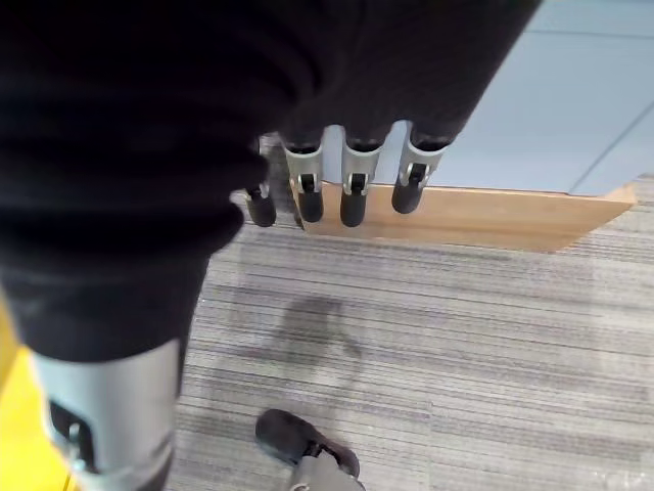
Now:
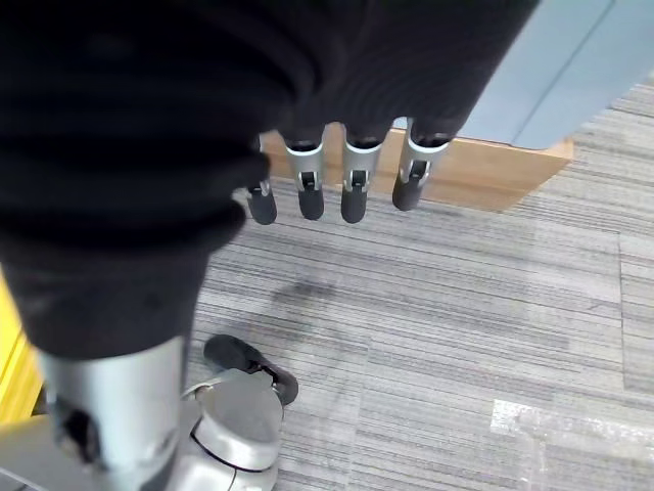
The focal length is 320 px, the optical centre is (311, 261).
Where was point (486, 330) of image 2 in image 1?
[558, 386]
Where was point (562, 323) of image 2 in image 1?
[638, 371]
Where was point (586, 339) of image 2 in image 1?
out of view
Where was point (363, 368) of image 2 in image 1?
[427, 438]
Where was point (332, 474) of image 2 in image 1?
out of view
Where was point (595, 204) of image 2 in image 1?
[651, 236]
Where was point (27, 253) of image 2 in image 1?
on the gripper
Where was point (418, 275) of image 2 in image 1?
[474, 328]
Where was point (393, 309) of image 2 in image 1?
[452, 368]
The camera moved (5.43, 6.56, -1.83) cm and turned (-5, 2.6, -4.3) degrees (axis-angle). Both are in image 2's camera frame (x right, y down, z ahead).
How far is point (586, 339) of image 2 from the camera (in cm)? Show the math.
In image 1: out of view, so can't triangulate
Depth by eye ≈ 61.3 cm
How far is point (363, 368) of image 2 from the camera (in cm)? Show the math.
In image 1: (427, 438)
Lens distortion: small
With the camera's turn undone = (427, 438) rotated by (5, -2.6, 4.3) degrees = (395, 408)
Parallax in y = 408 - 368 = 40 px
Pixels from centre = 408 - 261 = 147 px
Depth = (focal length * move down - pixels from centre * move ahead) / parallax = (320 * 6.56 - 147 * (-1.83)) / 40 = (2099.2 - (-269.01)) / 40 = 2368.21 / 40 = 59.2 cm
